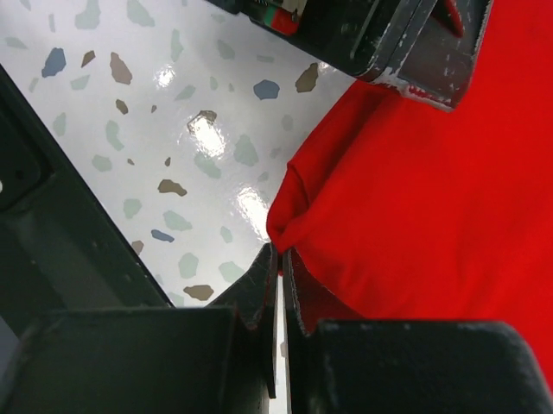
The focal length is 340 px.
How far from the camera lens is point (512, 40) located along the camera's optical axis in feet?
0.578

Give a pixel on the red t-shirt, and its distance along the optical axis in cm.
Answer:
(432,198), 19.2 cm

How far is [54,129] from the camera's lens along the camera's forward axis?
22.2cm

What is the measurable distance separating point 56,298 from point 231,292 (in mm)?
210

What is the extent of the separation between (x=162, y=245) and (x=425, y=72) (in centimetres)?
19.0

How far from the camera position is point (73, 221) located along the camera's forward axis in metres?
0.229

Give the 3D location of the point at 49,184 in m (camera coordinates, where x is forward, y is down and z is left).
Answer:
(0.225, -0.019, 0.156)

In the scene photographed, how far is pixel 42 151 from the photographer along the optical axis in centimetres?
22.2

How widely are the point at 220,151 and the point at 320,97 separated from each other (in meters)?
0.070

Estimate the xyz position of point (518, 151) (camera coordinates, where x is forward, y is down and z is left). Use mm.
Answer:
(185, -34, -129)

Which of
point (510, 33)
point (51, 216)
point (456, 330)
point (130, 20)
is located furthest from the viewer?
point (51, 216)

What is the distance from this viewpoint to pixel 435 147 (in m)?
0.186

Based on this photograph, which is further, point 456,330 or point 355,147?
point 355,147

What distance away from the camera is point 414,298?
202 mm

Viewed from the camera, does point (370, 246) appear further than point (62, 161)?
No

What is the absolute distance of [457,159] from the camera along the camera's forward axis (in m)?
0.187

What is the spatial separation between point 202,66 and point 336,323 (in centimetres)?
21.0

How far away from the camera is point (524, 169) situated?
18.6cm
